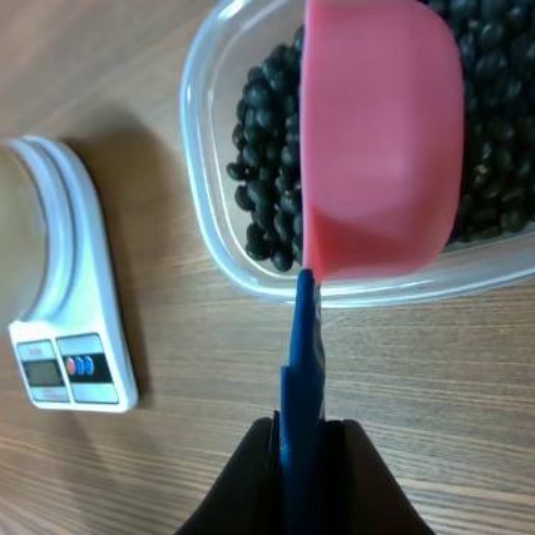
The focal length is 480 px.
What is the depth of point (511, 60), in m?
0.152
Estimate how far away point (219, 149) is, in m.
0.199
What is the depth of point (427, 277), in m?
0.145
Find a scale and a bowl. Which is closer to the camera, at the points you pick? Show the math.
Scale: pixel (69, 342), depth ≈ 37.0 cm
Bowl: pixel (247, 24), depth ≈ 17.9 cm
Comparison: 17.9 < 37.0
Closer to the camera: bowl
